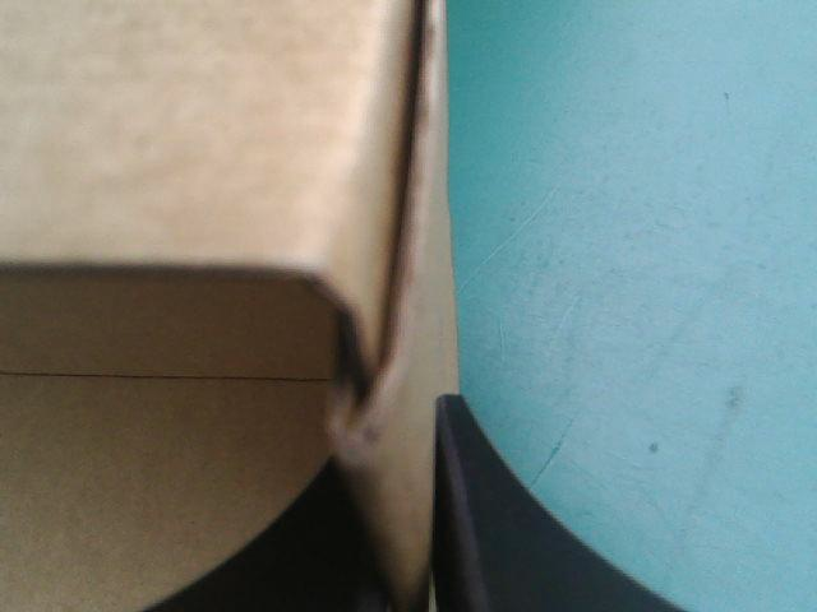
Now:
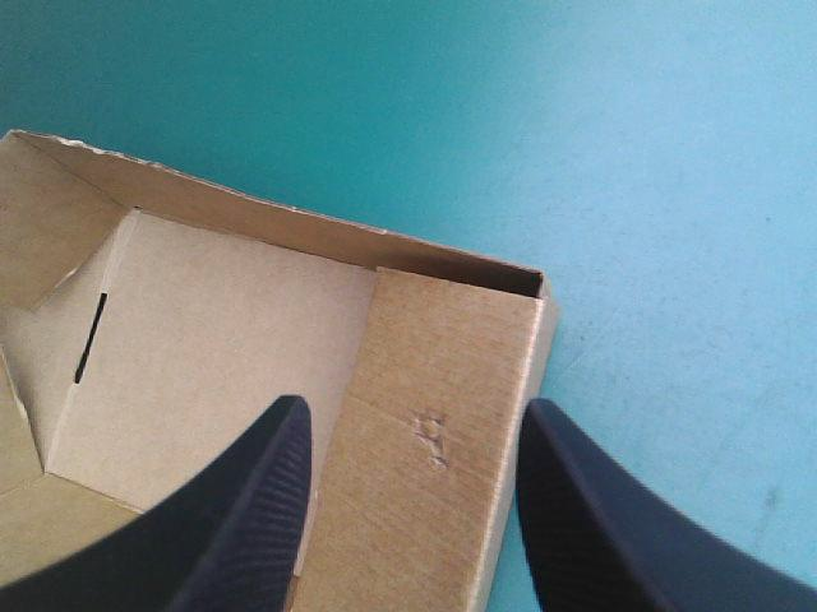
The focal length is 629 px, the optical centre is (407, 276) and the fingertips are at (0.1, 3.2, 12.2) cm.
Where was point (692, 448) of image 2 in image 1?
[636, 338]
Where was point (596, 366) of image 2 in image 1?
[526, 248]
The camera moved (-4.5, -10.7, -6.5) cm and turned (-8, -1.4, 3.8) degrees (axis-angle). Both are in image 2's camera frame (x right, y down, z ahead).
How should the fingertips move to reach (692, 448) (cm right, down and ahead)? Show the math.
Same point in image 1: (636, 338)
Lens distortion: small
With the camera's turn undone = (636, 338) rotated by (8, 1.4, -3.8) degrees = (654, 234)
Disparity in y = 234 - 448 = -214 px
Pixels from centre = 234 - 276 = -42 px
Depth = (focal length · move down - pixels from centre · move ahead) / disparity = (629 · (-10.7) - (-42) · (-6.5)) / (-214) = (-6730.3 - 273) / (-214) = -7003.3 / (-214) = 32.7 cm
Right of the camera ≈ 14.7 cm
Down from the camera ≈ 8.8 cm
Offset = (right, down, depth) - fingertips = (14.7, 8.8, 32.7) - (0.1, 3.2, 12.2) = (14.6, 5.6, 20.5) cm
Between the fingers? no
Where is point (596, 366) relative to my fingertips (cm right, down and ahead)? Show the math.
Same point in image 1: (526, 248)
Lens distortion: small
With the camera's turn undone = (526, 248) rotated by (8, 1.4, -3.8) degrees = (539, 150)
Disparity in y = 150 - 366 = -216 px
Pixels from centre = 150 - 276 = -126 px
Depth = (focal length · move down - pixels from centre · move ahead) / disparity = (629 · (-10.7) - (-126) · (-6.5)) / (-216) = (-6730.3 - 819) / (-216) = -7549.3 / (-216) = 35.0 cm
Right of the camera = (x - centre x) · depth / focal length = (596 - 407) · 35.0 / 629 = 10.5 cm
Down from the camera = (y - centre y) · depth / focal length = (366 - 276) · 35.0 / 629 = 5.0 cm
Offset = (right, down, depth) - fingertips = (10.5, 5.0, 35.0) - (0.1, 3.2, 12.2) = (10.4, 1.8, 22.8) cm
Between the fingers? no
